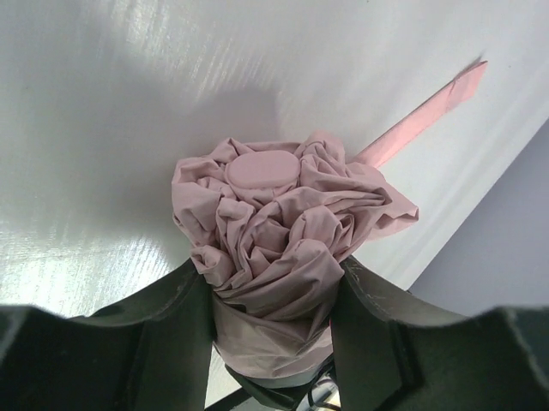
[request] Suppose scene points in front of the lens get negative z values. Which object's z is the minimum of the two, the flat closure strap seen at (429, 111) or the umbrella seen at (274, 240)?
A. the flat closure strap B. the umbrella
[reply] A
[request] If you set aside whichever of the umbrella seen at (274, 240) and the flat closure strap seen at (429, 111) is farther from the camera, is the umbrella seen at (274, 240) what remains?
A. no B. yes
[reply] B
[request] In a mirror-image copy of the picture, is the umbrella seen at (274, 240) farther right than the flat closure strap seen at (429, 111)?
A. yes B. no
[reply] A
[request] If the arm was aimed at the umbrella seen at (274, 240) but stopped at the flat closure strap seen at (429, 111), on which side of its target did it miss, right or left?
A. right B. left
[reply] A
